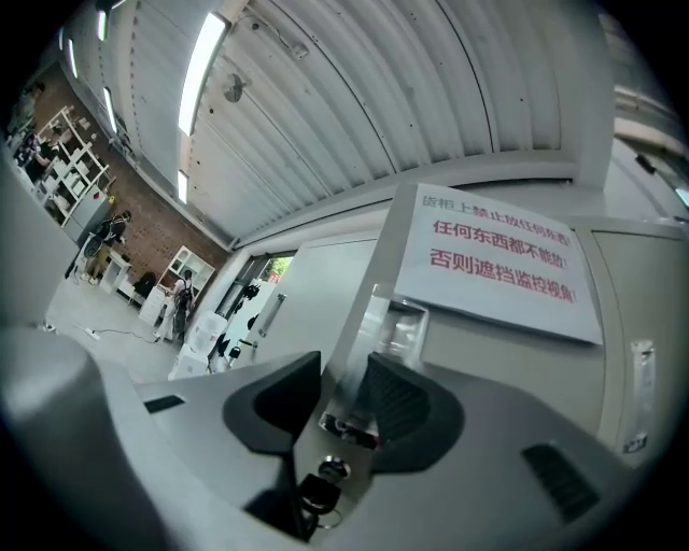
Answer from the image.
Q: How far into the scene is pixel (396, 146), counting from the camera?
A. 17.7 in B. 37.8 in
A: B. 37.8 in
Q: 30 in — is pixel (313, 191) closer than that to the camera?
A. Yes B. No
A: B. No
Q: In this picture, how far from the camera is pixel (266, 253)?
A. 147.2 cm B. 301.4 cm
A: B. 301.4 cm
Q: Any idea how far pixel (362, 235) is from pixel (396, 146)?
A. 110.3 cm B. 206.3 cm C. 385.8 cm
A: A. 110.3 cm
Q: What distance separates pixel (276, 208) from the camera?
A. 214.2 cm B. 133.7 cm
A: A. 214.2 cm
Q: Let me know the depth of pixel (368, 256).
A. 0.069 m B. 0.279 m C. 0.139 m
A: B. 0.279 m
